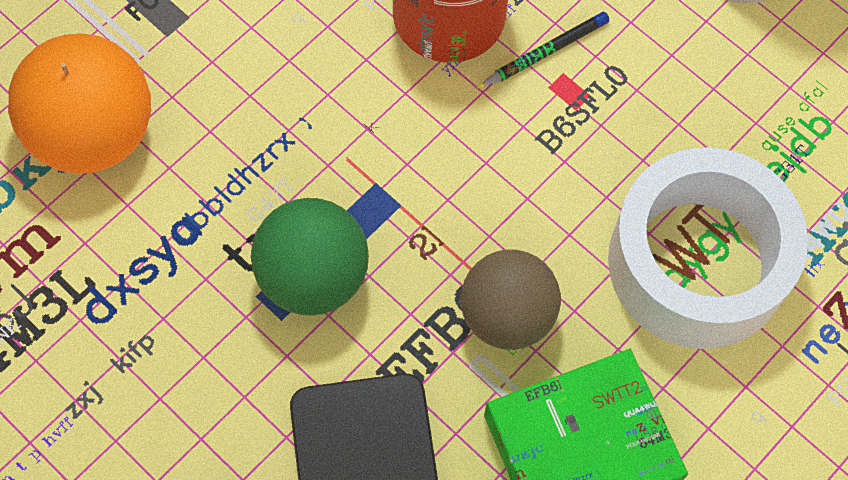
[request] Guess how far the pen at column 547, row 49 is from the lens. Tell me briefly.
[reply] Maybe 92.3 cm.
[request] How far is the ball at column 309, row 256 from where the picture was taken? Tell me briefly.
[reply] Around 81.0 cm.
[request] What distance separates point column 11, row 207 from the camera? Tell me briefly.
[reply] That's 88.6 cm.
